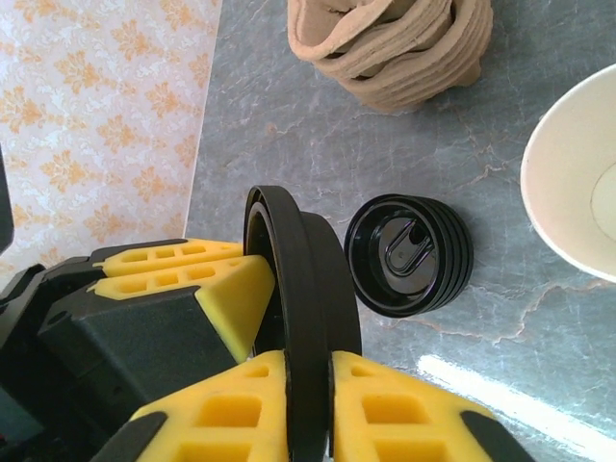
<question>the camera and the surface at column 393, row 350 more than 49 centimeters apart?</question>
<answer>No</answer>
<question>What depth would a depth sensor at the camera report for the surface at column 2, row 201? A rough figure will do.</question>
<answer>Around 12 centimeters</answer>
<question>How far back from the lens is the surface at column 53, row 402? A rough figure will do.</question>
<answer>Around 11 centimeters</answer>
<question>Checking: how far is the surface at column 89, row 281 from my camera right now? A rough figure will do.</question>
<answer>Around 14 centimeters</answer>
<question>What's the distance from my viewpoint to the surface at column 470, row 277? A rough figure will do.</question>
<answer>Around 29 centimeters</answer>
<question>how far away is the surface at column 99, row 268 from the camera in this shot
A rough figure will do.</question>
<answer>Around 14 centimeters</answer>
